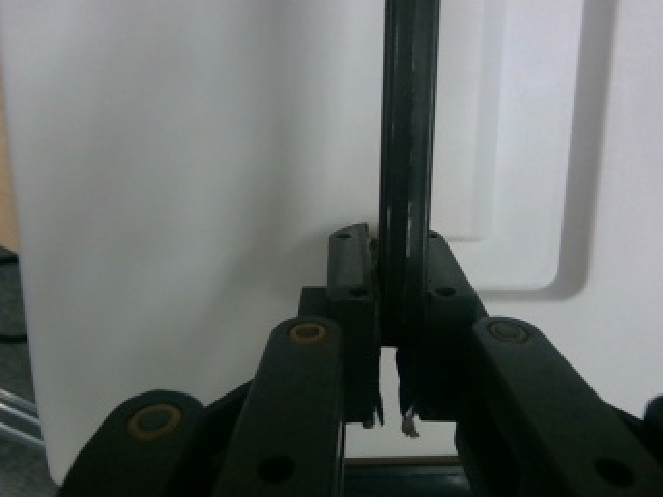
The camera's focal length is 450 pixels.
Need depth of pixel x=434, y=317 from the camera. Roughly is fine. Tell me briefly.
About 3 inches.
What distance is pixel x=15, y=305 from the camera at? Roughly is fine. Tell me briefly.
It's about 35 inches away.
Of pixel x=9, y=222 and pixel x=577, y=396, which one is farther from the camera? Tell me briefly.
Pixel x=9, y=222 is farther.
How far do you reckon pixel x=577, y=396 is from pixel x=185, y=404? Roughly is fine. Tell me briefly.
The distance is about 2 inches.
